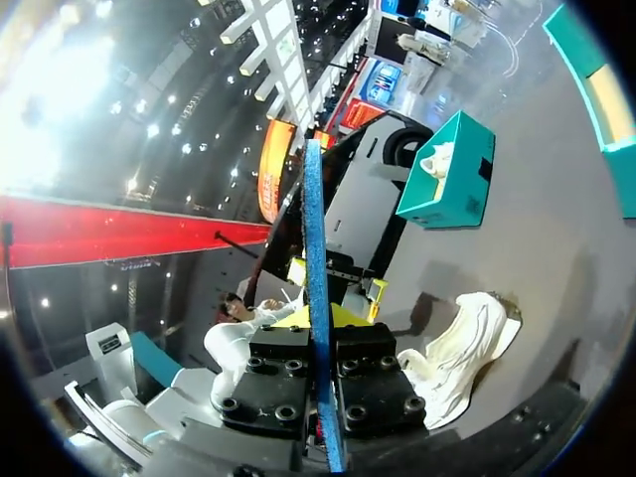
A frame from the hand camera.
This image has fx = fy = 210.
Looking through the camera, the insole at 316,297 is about 0.3 ft away.
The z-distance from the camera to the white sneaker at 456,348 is 0.8 ft.
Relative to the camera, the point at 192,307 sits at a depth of 20.9 ft.
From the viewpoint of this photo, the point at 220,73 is 14.0 ft away.
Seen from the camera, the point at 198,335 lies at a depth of 20.3 ft.
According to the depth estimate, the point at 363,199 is 8.8 ft from the camera.
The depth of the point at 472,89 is 6.8 ft.
